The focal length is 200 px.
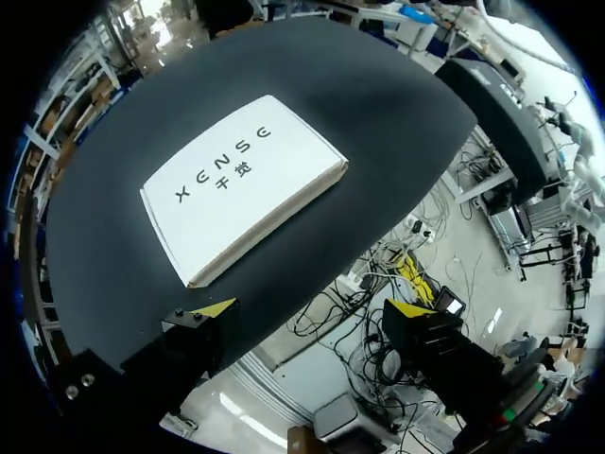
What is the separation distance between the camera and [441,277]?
999mm

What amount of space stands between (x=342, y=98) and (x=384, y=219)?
0.695 ft

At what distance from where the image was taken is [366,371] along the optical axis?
75.3cm

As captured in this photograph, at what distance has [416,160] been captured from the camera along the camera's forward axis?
0.829ft

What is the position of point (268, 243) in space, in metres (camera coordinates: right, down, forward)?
(-0.045, 0.010, 0.209)

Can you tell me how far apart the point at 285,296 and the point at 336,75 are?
381 mm

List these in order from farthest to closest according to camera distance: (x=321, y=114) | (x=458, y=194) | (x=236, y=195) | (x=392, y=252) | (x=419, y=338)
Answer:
(x=458, y=194)
(x=392, y=252)
(x=321, y=114)
(x=236, y=195)
(x=419, y=338)

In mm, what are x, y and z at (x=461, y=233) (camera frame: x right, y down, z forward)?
(1033, -5, 1081)

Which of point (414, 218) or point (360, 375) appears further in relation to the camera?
point (414, 218)

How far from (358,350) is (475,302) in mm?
990

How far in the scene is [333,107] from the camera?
0.262 m

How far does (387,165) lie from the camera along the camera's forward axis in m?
0.244

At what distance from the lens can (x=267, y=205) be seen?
17.4 cm

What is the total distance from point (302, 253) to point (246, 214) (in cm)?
7.3

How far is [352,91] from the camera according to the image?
0.276 metres

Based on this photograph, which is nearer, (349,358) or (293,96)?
(293,96)

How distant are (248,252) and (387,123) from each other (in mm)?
277

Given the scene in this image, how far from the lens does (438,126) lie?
11.09 inches

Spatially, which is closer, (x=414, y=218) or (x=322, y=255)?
(x=322, y=255)

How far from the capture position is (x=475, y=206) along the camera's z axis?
1134mm

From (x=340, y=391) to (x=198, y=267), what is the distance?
38.19 inches

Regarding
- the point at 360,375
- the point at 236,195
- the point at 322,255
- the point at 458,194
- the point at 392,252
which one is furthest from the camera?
the point at 458,194

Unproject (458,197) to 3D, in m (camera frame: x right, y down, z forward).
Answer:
(1.038, -0.259, 1.111)
